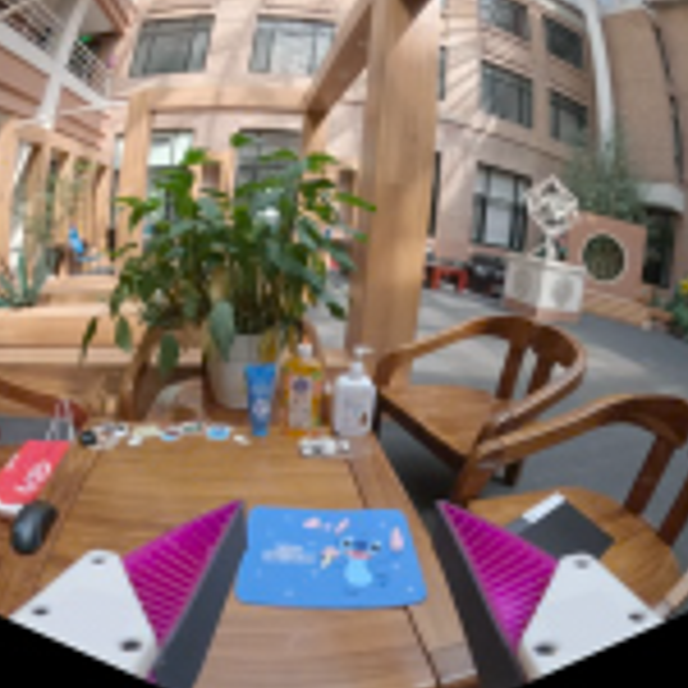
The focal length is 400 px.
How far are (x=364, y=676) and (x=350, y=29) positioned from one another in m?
3.210

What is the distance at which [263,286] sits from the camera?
1118 mm

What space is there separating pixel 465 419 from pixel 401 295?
0.798 m

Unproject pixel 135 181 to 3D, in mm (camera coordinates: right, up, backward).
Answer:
(-2530, 2017, -4130)

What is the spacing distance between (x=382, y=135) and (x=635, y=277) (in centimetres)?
783.8

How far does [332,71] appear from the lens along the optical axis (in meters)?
2.992

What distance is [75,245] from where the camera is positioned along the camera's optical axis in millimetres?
5505

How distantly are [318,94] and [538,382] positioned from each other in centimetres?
372.8

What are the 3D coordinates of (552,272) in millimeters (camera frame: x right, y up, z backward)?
(3044, 1066, -5248)

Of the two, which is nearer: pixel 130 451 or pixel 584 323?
pixel 130 451

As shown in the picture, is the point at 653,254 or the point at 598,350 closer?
the point at 598,350

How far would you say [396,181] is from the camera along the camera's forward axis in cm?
178.7

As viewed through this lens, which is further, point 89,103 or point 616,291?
point 616,291

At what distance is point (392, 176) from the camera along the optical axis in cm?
177.6

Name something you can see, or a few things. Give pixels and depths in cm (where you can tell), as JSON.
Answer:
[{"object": "wooden table", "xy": [149, 493], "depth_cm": 60.5}, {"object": "small dark mouse", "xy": [34, 525], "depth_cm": 42.1}, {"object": "potted plant", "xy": [231, 263]}]

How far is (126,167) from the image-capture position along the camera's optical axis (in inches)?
159.34

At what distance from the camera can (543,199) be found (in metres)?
5.497

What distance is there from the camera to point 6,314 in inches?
73.70
